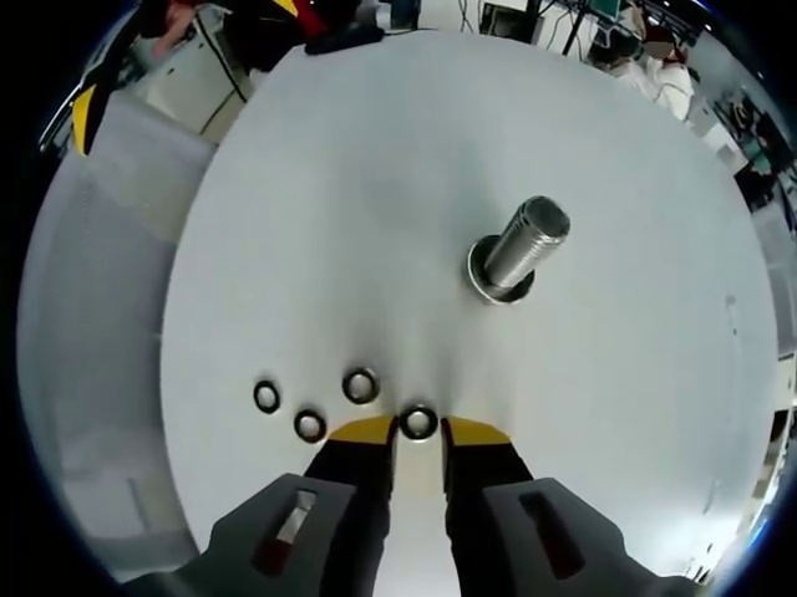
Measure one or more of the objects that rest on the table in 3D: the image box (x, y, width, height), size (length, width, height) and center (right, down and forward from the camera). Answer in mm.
silver metal bolt: [467, 197, 103, 108], [33, 24, 66], [46, -17, 106] mm

